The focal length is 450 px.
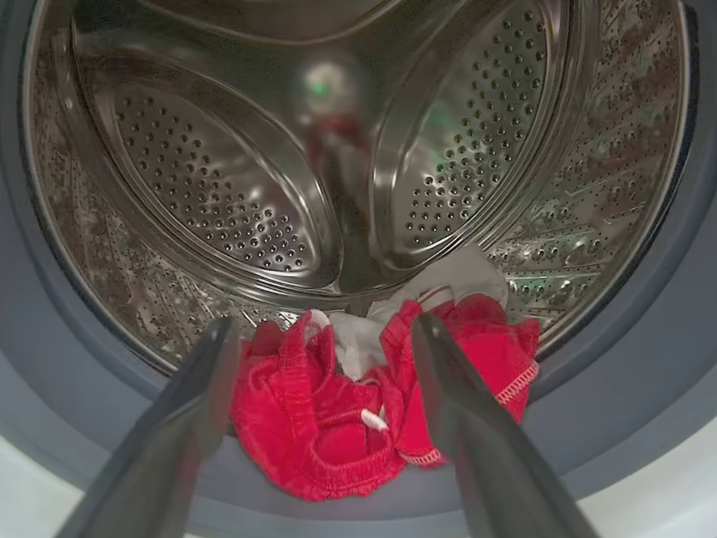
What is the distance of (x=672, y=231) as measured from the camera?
0.653 feet

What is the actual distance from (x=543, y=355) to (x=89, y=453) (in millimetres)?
245

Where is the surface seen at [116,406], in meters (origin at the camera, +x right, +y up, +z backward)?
(-0.123, -0.071, -0.216)

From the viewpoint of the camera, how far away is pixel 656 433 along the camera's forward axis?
19.9cm

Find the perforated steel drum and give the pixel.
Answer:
(251, 165)

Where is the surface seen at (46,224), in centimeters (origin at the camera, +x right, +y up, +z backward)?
(-14.2, 2.0, -18.8)

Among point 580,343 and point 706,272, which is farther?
point 580,343

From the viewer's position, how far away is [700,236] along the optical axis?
18.4cm

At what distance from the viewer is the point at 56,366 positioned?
185mm

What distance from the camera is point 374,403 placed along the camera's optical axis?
0.865ft

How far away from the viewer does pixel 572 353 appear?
0.829 feet

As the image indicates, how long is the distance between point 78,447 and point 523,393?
0.221 meters

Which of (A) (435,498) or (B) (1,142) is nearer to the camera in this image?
(B) (1,142)

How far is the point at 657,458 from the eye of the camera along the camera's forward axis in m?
0.204

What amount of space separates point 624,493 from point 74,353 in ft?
0.911

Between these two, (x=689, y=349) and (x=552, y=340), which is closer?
(x=689, y=349)

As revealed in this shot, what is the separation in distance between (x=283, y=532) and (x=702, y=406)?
20.4 cm

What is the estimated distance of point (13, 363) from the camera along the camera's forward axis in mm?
158
